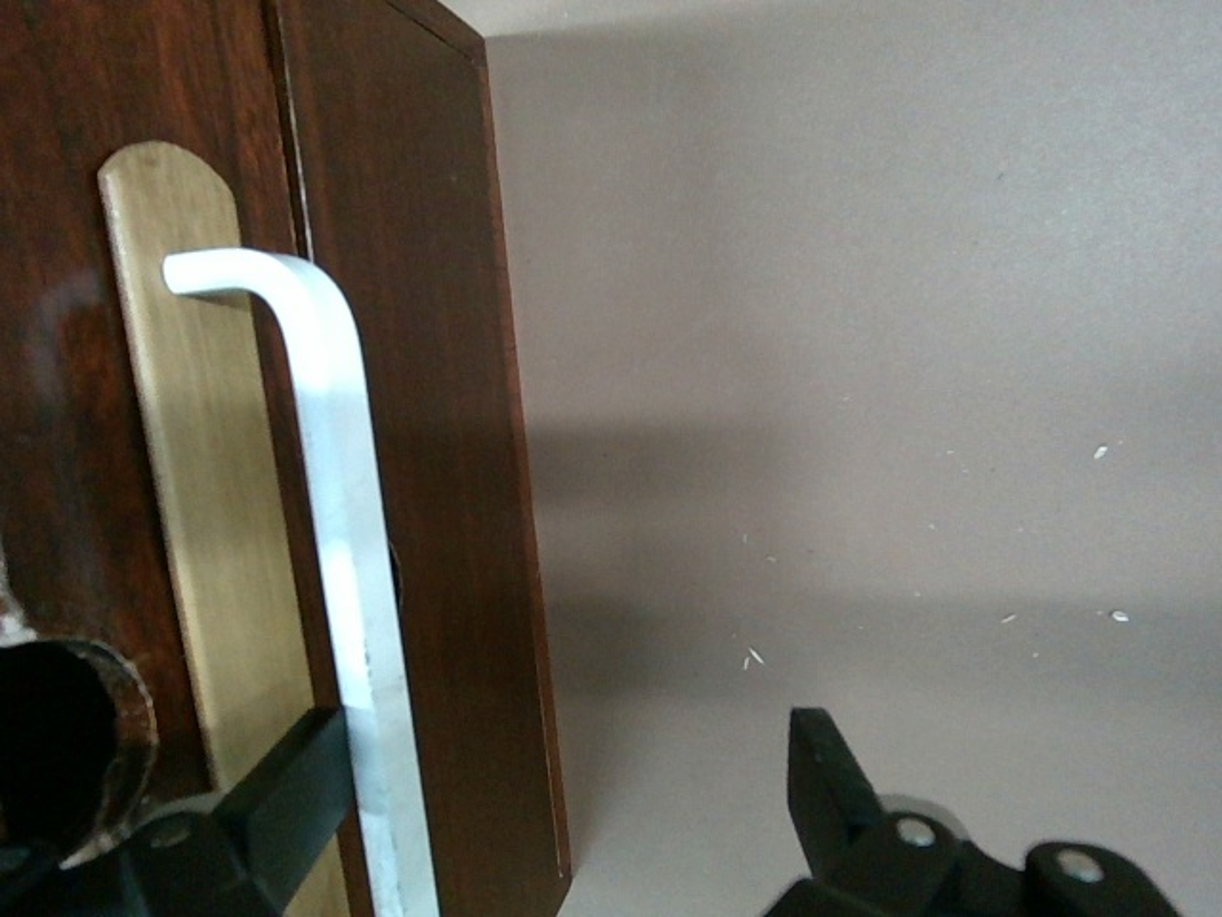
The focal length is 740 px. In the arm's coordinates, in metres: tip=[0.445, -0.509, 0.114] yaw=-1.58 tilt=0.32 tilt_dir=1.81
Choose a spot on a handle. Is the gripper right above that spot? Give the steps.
Handle: at (308, 304)
Where the gripper would land: (687, 580)
Gap right in the picture ≈ -0.035 m
Gap up in the picture ≈ 0.096 m
Picture right, in the arm's axes = (cos(yaw), sin(yaw)) = (cos(-1.58), sin(-1.58)) = (-0.009, -1.000)
Picture up, in the arm's axes = (-sin(yaw), cos(yaw)) = (1.000, -0.009)
Move = gap right × picture right + gap up × picture up = -0.035 × (-0.009, -1.000) + 0.096 × (1.000, -0.009) = (0.096, 0.034) m
Goal = tip + move = (0.445, -0.509) + (0.096, 0.034) = (0.541, -0.475) m
Distance to move = √(0.096² + 0.034²) = 0.102 m
Lined up (within 0.02 m)? 0.102 ≥ 0.02, so no
